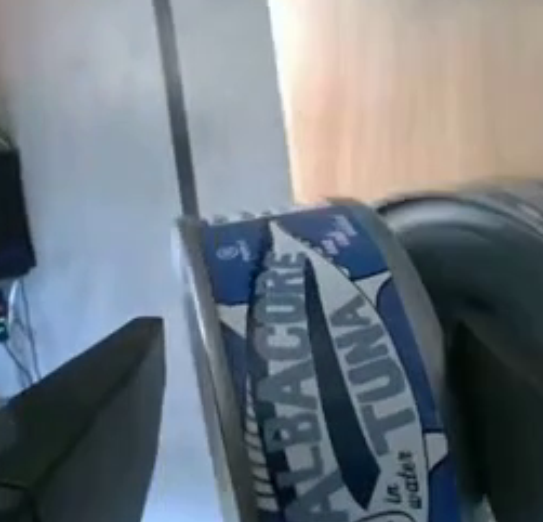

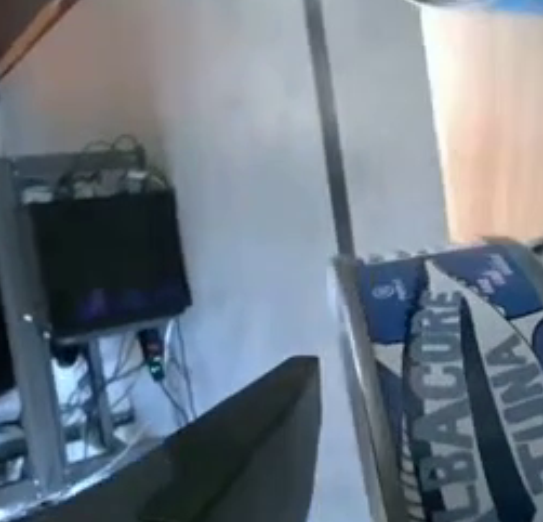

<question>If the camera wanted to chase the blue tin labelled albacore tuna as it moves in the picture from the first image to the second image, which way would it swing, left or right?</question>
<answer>Right</answer>
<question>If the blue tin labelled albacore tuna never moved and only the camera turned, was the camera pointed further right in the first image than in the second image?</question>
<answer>Yes</answer>
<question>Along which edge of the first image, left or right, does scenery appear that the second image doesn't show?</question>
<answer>Right</answer>
